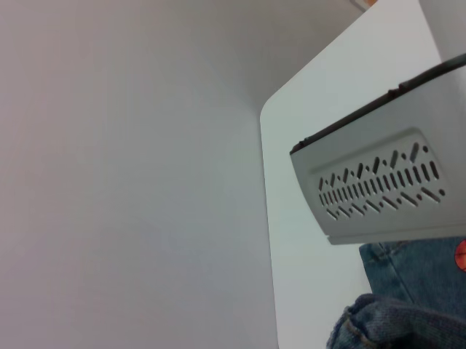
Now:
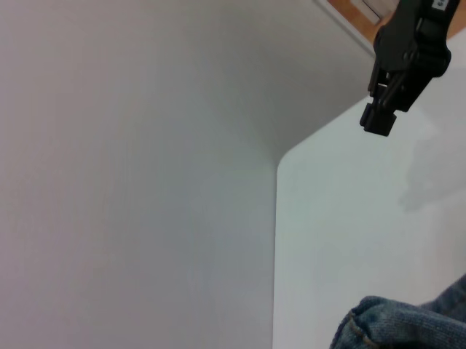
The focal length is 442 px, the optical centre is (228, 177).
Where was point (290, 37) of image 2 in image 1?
out of view
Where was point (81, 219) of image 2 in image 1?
[90, 184]
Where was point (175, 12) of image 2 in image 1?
out of view
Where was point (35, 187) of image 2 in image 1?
[41, 157]
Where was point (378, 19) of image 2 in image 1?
out of view
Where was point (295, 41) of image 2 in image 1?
out of view
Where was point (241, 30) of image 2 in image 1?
out of view
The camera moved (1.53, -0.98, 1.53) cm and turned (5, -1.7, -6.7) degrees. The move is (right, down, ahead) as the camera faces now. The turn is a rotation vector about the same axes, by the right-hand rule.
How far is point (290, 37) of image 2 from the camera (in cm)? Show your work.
In image 1: out of view, so can't triangulate
Estimated depth ≈ 81.5 cm
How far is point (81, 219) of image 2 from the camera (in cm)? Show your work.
In image 1: (90, 184)
Lens distortion: small
Without the rotation = (90, 184) rotated by (-5, 1.7, 6.7) degrees = (102, 207)
Disparity in x = 102 - 81 = 21 px
Pixels from centre = 102 - 228 = -126 px
Depth = (focal length · move right - pixels from centre · move ahead) / disparity = (442 · 1.53 - (-126) · 1.53) / 21 = (676.26 - (-192.78)) / 21 = 869.04 / 21 = 41.4 cm
